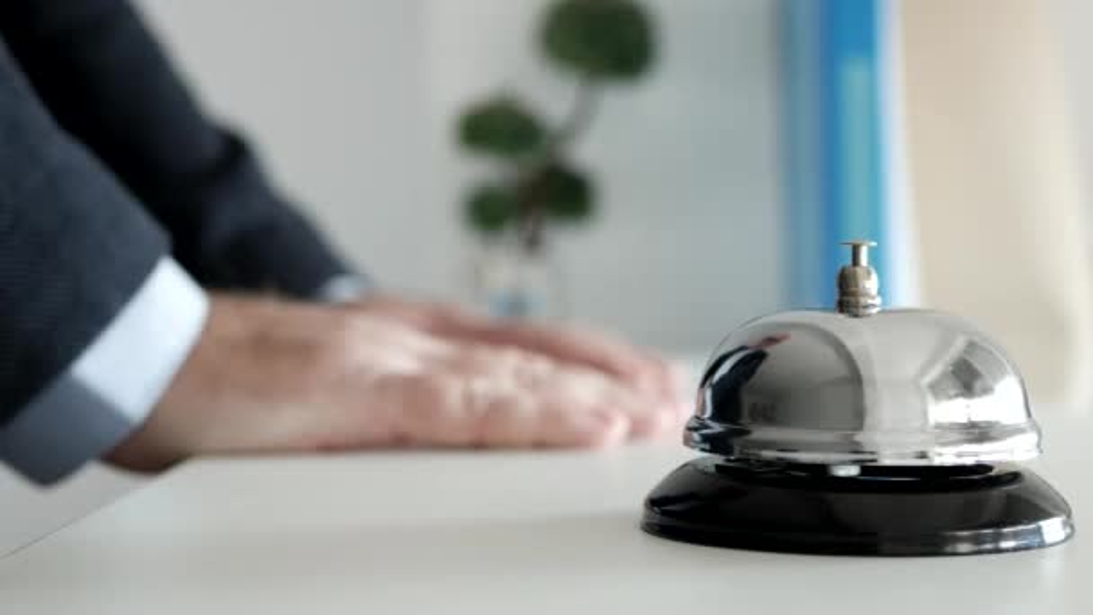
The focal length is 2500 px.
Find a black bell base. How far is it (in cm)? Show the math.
Pixel: (858, 508)
Edges: (646, 504), (1070, 515)
Apparent size = sqrt((1070 - 646)^2 + (515 - 504)^2) = 424 px
Real size ≈ 8.5 cm
Distance = focal length * real size / apparent size = 2500 * 8.5 / 424 = 50.1 cm
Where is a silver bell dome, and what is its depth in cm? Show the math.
Pixel: (861, 389)
Edges: (700, 385), (1023, 392)
Apparent size = sqrt((1023 - 700)^2 + (392 - 385)^2) = 323 px
Real size ≈ 6.6 cm
Distance = focal length * real size / apparent size = 2500 * 6.6 / 323 = 51.1 cm
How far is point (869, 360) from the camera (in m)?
0.510
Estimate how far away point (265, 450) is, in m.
0.724
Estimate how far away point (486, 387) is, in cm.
74.6
